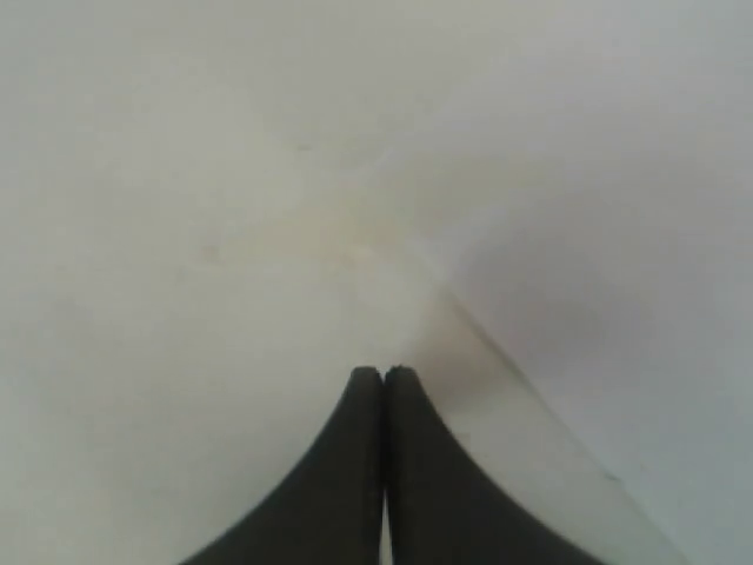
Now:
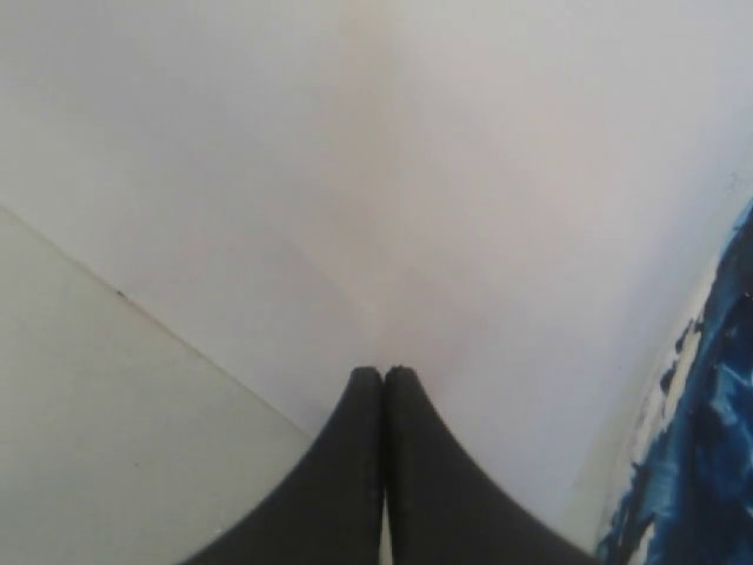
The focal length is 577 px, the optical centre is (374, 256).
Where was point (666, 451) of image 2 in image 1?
out of view
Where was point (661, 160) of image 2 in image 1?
out of view
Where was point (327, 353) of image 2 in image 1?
out of view
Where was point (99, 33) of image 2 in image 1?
[599, 275]
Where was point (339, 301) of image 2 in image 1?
out of view
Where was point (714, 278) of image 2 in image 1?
out of view
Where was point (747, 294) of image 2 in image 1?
out of view
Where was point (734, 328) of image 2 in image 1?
out of view
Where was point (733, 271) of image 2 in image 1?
out of view
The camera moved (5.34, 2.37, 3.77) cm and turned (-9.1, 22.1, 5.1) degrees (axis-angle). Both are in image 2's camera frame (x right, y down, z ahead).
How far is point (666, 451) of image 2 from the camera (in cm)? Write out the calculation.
Match in image 1: out of view, so can't triangulate
Depth by eye ≈ 15.0 cm
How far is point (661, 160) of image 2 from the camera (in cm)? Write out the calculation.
Match in image 1: out of view, so can't triangulate
Depth by eye ≈ 17.3 cm
